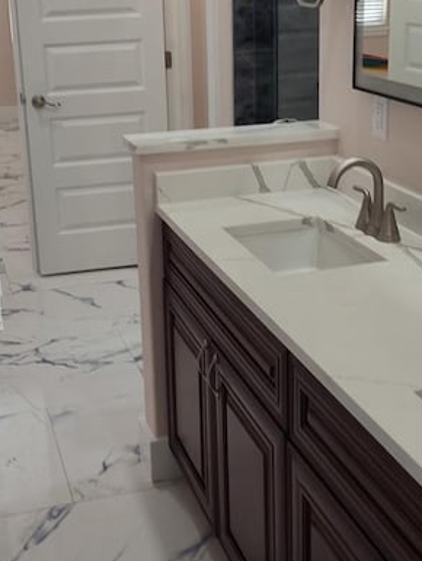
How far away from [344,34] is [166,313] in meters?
0.93

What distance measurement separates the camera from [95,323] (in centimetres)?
366

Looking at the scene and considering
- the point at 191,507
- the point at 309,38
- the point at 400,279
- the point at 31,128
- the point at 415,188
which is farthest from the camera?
the point at 31,128

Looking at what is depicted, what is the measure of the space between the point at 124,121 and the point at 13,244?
1153mm

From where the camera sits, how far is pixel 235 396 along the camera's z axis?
1.85 meters

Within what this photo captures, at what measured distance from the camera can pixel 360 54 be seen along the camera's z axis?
2.16m

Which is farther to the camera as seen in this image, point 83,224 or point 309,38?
point 83,224

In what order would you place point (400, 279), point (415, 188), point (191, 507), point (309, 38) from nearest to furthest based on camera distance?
point (400, 279) < point (415, 188) < point (191, 507) < point (309, 38)

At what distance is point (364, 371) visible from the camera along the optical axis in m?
1.34

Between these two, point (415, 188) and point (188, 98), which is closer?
point (415, 188)

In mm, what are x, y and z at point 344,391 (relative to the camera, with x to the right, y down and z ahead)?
(200, 166, 1292)

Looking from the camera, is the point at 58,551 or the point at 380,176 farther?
the point at 58,551

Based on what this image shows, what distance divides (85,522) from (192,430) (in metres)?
0.44

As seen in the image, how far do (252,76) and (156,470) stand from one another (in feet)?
5.32

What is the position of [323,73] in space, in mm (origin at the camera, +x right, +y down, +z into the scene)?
(334, -617, 2434)

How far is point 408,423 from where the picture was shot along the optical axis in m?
1.19

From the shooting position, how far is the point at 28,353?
3399 mm

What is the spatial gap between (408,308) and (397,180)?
61cm

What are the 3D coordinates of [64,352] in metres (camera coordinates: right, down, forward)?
(-0.60, 0.29, 3.41)

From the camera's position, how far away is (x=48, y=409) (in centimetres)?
299

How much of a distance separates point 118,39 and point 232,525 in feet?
8.65

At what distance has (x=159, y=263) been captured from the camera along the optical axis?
2.36 meters

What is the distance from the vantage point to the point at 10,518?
7.94 feet
